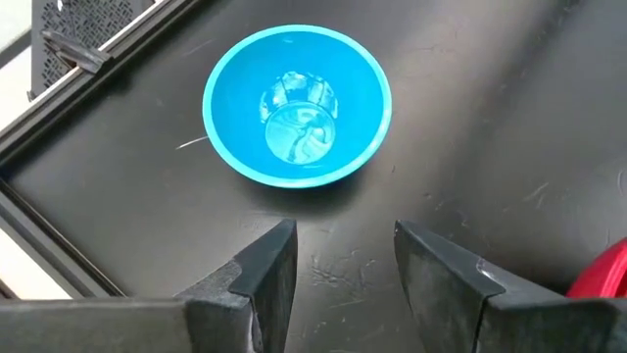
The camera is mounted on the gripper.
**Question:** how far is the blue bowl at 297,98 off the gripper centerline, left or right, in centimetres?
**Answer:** 3.1 cm left

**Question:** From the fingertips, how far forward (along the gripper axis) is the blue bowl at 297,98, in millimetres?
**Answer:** 245 mm

